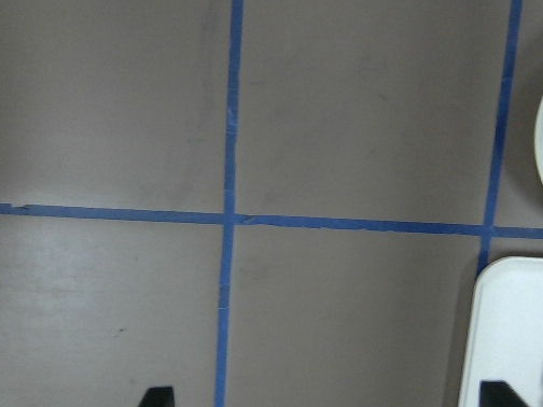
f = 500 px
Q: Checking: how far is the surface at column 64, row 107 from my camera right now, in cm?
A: About 43.7 cm
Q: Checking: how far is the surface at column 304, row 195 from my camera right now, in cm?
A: About 45.1 cm
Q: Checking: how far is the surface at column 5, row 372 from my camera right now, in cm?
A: About 47.7 cm
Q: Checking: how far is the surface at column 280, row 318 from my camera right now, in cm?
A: About 47.0 cm
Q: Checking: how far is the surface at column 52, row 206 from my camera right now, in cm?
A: About 45.1 cm
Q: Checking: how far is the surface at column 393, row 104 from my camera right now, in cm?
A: About 43.9 cm
